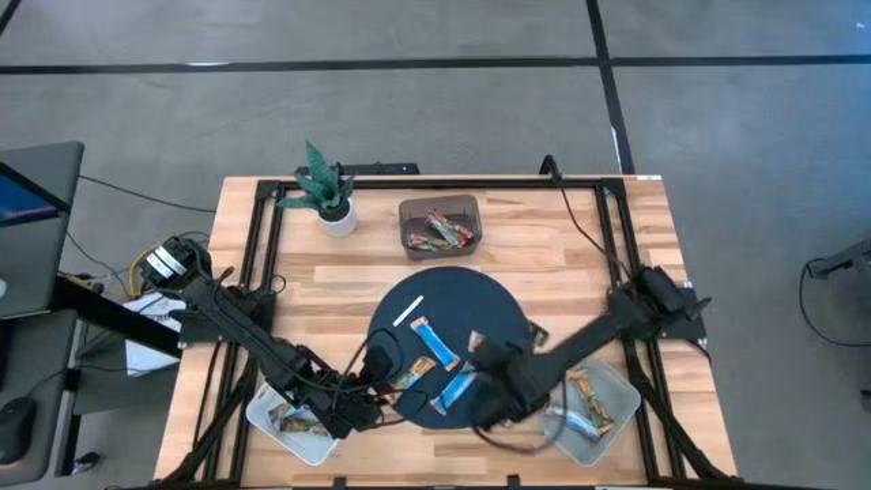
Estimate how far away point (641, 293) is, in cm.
68.0
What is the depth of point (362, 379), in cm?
81.7
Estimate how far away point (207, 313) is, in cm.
64.4
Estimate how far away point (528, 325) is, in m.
0.81
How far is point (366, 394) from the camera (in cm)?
75.3
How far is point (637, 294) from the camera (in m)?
0.69
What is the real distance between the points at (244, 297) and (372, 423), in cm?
37.5
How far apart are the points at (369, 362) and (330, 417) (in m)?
0.15
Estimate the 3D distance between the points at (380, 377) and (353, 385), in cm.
5.1
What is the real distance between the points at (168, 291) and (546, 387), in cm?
57.4
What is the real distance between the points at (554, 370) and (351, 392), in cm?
35.9
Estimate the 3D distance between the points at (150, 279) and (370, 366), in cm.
38.8
